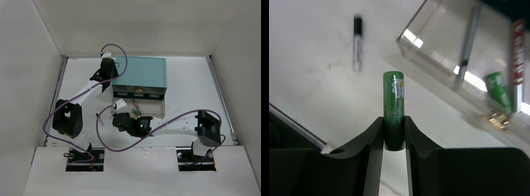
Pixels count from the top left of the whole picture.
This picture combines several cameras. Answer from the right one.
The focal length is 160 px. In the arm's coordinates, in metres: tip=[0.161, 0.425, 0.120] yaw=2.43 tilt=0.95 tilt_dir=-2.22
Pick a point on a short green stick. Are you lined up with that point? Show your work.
Short green stick: pixel (393, 102)
Where the gripper would land if lowered straight down: (394, 119)
Gap right in the picture ≈ 0.002 m
Gap up in the picture ≈ 0.015 m
Picture right, in the arm's axes = (cos(yaw), sin(yaw)) = (cos(2.43), sin(2.43)) = (-0.757, 0.653)
Picture up, in the arm's axes = (-sin(yaw), cos(yaw)) = (-0.653, -0.757)
Move = gap right * picture right + gap up * picture up = 0.002 * (-0.757, 0.653) + 0.015 * (-0.653, -0.757) = (-0.011, -0.010) m
Goal = tip + move = (0.161, 0.425) + (-0.011, -0.010) = (0.150, 0.415) m
Length of the move = sqrt((-0.011)^2 + (-0.010)^2) = 0.015 m
Lined up (within 0.02 m)? 0.015 < 0.02, so yes
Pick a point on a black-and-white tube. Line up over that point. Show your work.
Black-and-white tube: pixel (357, 43)
Where the gripper would land if lowered straight down: (394, 119)
Gap right in the picture ≈ -0.075 m
Gap up in the picture ≈ 0.123 m
Picture right, in the arm's axes = (cos(yaw), sin(yaw)) = (cos(2.43), sin(2.43)) = (-0.757, 0.653)
Picture up, in the arm's axes = (-sin(yaw), cos(yaw)) = (-0.653, -0.757)
Move = gap right * picture right + gap up * picture up = -0.075 * (-0.757, 0.653) + 0.123 * (-0.653, -0.757) = (-0.024, -0.142) m
Goal = tip + move = (0.161, 0.425) + (-0.024, -0.142) = (0.137, 0.283) m
Length of the move = sqrt((-0.024)^2 + (-0.142)^2) = 0.144 m
Lined up before the move (within 0.02 m)? 0.144 >= 0.02, so no
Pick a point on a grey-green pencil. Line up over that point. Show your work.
Grey-green pencil: pixel (467, 46)
Where the gripper would land if lowered straight down: (394, 119)
Gap right in the picture ≈ 0.103 m
Gap up in the picture ≈ 0.107 m
Picture right, in the arm's axes = (cos(yaw), sin(yaw)) = (cos(2.43), sin(2.43)) = (-0.757, 0.653)
Picture up, in the arm's axes = (-sin(yaw), cos(yaw)) = (-0.653, -0.757)
Move = gap right * picture right + gap up * picture up = 0.103 * (-0.757, 0.653) + 0.107 * (-0.653, -0.757) = (-0.148, -0.014) m
Goal = tip + move = (0.161, 0.425) + (-0.148, -0.014) = (0.013, 0.411) m
Length of the move = sqrt((-0.148)^2 + (-0.014)^2) = 0.149 m
Lined up before the move (within 0.02 m)? 0.149 >= 0.02, so no
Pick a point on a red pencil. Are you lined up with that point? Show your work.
Red pencil: pixel (517, 53)
Where the gripper would land if lowered straight down: (394, 119)
Gap right in the picture ≈ 0.175 m
Gap up in the picture ≈ 0.093 m
Picture right, in the arm's axes = (cos(yaw), sin(yaw)) = (cos(2.43), sin(2.43)) = (-0.757, 0.653)
Picture up, in the arm's axes = (-sin(yaw), cos(yaw)) = (-0.653, -0.757)
Move = gap right * picture right + gap up * picture up = 0.175 * (-0.757, 0.653) + 0.093 * (-0.653, -0.757) = (-0.193, 0.044) m
Goal = tip + move = (0.161, 0.425) + (-0.193, 0.044) = (-0.032, 0.469) m
Length of the move = sqrt((-0.193)^2 + 0.044^2) = 0.198 m
Lined up (within 0.02 m)? 0.198 >= 0.02, so no
